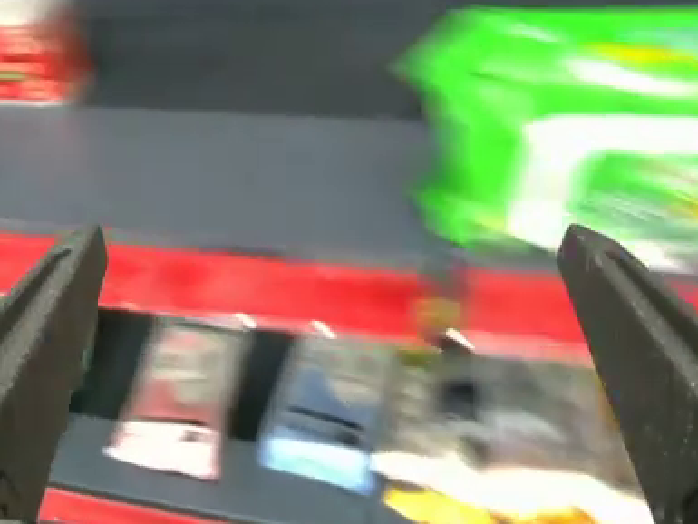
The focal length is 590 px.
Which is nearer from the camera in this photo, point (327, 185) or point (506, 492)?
point (327, 185)

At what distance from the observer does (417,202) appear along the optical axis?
0.329m

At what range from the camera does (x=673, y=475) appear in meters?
0.095

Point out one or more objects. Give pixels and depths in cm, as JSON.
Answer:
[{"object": "green pack", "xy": [649, 122], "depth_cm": 23.7}]

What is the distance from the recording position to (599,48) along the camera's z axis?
9.64 inches

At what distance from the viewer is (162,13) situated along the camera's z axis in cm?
50.8

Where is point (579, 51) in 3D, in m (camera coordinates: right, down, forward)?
(0.089, -0.082, 0.243)

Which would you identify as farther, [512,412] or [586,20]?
[512,412]

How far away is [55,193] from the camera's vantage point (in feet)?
1.107

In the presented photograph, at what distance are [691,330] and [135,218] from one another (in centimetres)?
28.2

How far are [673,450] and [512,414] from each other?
523 millimetres

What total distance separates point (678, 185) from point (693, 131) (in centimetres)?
2.4

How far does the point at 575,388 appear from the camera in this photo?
25.03 inches

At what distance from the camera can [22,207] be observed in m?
0.329

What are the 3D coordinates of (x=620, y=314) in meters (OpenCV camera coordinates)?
(0.047, 0.009, 0.110)

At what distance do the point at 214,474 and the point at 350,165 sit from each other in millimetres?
428

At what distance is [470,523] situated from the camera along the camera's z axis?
591 mm

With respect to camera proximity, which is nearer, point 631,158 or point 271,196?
point 631,158
